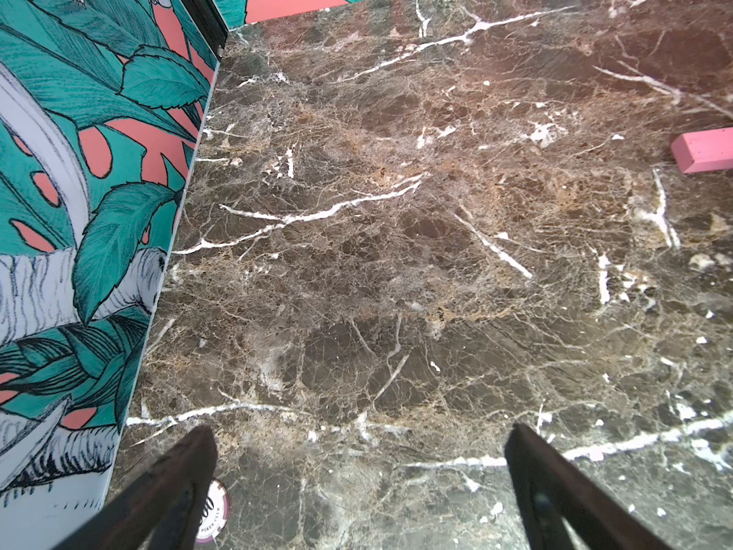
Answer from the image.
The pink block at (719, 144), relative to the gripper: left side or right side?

right

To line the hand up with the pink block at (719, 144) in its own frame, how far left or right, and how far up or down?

297mm right, 58mm up

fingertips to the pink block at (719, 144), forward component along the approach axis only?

205mm

